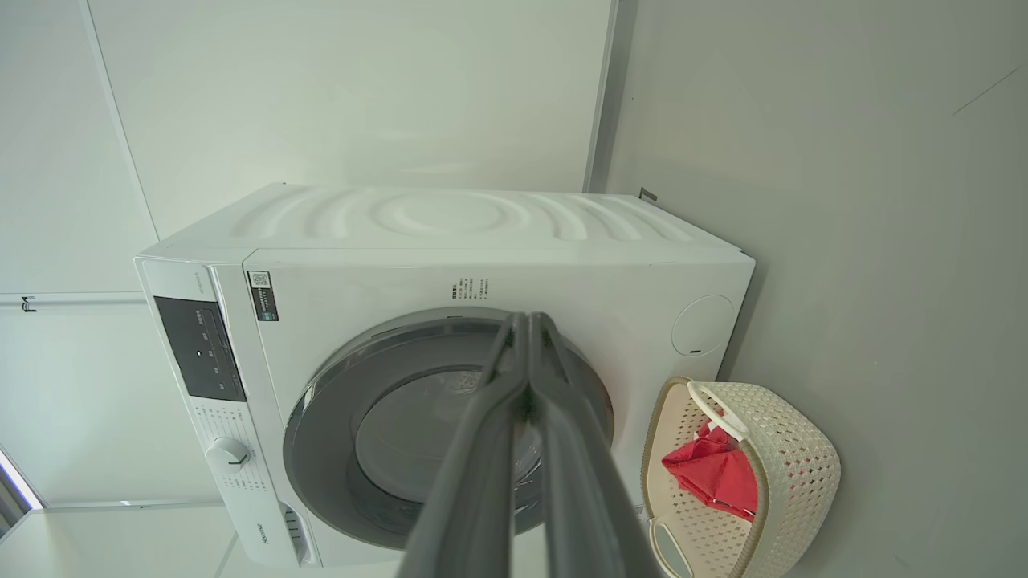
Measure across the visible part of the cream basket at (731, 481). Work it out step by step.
Real size ~ 27.5 cm
Edge pixels: (642, 475), (836, 489)
Apparent size = sqrt((836 - 642)**2 + (489 - 475)**2) = 195 px
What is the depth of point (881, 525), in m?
0.405
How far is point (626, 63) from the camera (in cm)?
95.0
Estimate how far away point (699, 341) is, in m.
0.568
